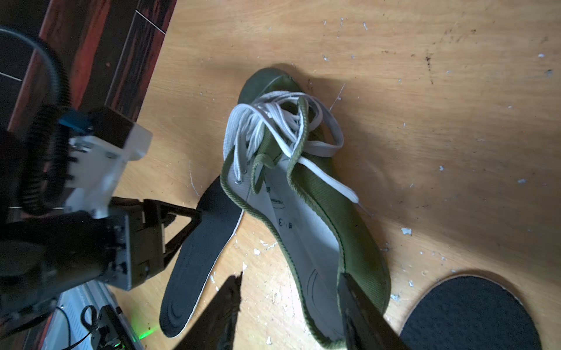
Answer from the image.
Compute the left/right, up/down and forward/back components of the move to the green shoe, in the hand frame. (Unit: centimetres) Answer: 0.5 to the left; 4.6 up; 7.3 forward
